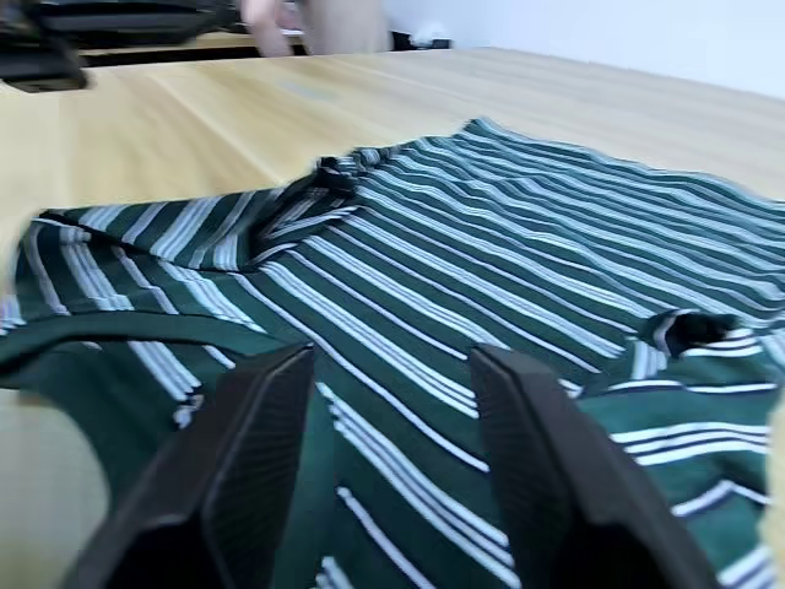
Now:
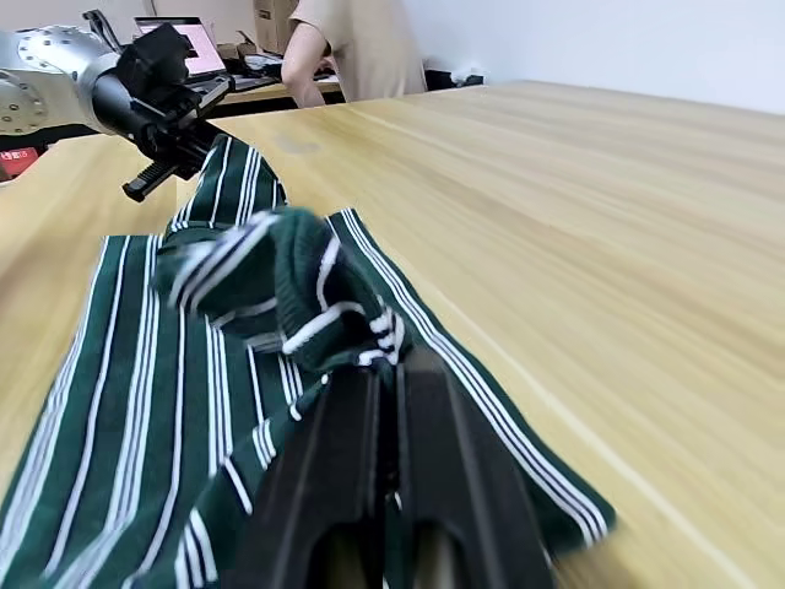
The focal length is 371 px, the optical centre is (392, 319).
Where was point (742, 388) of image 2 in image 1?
out of view
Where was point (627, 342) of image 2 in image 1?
out of view
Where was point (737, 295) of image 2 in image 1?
out of view
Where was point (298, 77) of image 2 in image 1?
[264, 22]
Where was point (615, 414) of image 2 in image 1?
out of view
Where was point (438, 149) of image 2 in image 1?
[474, 101]
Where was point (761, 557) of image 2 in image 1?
out of view
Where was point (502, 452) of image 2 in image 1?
on the gripper
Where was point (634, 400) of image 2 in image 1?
out of view
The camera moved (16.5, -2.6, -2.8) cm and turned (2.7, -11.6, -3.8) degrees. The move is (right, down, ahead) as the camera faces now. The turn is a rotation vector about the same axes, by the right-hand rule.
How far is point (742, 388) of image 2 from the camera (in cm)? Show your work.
Same point in image 1: out of view, so can't triangulate
Estimated depth ≈ 17.7 cm
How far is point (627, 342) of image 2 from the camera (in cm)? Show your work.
Same point in image 1: out of view, so can't triangulate
Estimated depth ≈ 20.4 cm
